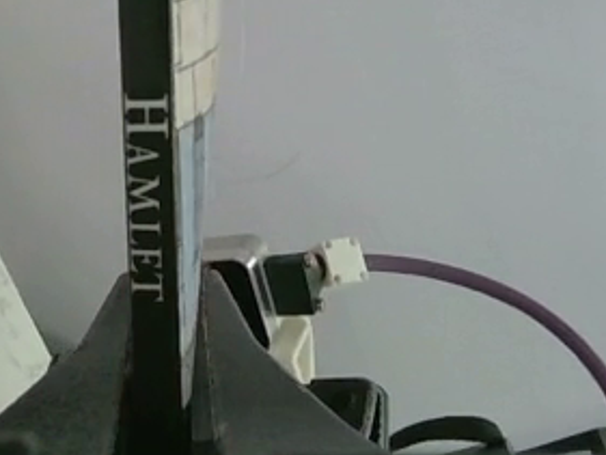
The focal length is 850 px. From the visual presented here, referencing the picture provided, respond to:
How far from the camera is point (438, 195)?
797 mm

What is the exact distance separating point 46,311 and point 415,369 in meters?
0.372

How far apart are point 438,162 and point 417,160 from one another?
1.9cm

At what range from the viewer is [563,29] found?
0.739 m

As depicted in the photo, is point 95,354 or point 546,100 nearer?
point 95,354

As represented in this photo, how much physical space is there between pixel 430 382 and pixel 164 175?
833mm

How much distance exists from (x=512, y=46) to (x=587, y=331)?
0.300 metres

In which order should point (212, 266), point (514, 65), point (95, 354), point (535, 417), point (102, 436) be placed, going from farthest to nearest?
point (535, 417) → point (514, 65) → point (212, 266) → point (95, 354) → point (102, 436)

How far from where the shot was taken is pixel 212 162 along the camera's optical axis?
76.7 cm

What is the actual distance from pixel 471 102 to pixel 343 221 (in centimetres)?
15.5

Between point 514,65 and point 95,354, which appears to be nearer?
point 95,354

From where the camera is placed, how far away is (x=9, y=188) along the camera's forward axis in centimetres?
75.9

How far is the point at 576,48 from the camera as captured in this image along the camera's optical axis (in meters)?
0.747

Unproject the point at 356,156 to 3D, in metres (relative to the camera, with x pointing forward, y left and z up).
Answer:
(0.776, -0.046, 0.065)

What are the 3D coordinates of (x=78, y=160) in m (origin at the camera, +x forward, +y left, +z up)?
(0.755, 0.205, 0.061)

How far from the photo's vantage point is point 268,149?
766 mm

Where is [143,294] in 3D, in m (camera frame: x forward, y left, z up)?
(0.088, 0.017, -0.007)

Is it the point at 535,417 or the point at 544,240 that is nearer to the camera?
the point at 544,240

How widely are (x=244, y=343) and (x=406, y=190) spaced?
0.693 m

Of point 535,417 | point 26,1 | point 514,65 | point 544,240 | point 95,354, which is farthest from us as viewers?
point 535,417

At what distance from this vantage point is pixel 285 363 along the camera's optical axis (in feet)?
1.050

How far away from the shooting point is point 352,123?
0.762 m

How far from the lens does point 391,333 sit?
85.8 centimetres
